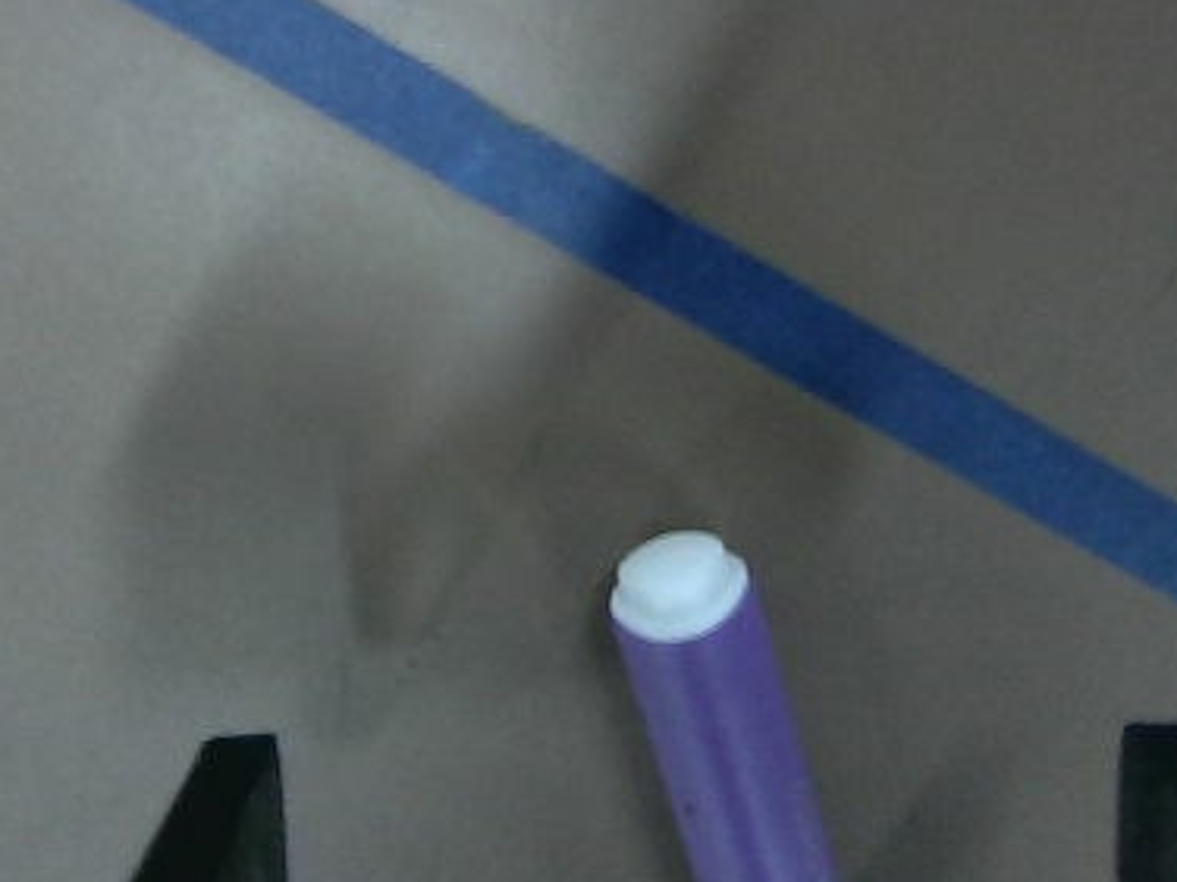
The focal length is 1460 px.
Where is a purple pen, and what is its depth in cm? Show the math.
Pixel: (685, 604)
Edge pixels: (668, 793), (797, 753)
Size in pixels = √((797 − 668)² + (793 − 753)²) = 135 px
True size ≈ 1.5 cm
Distance from the camera = focal length × true size ÷ size in pixels = 1460 × 1.5 ÷ 135 = 16.2 cm
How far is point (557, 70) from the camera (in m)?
0.15
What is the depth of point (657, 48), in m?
0.15
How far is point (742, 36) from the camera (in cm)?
14.9
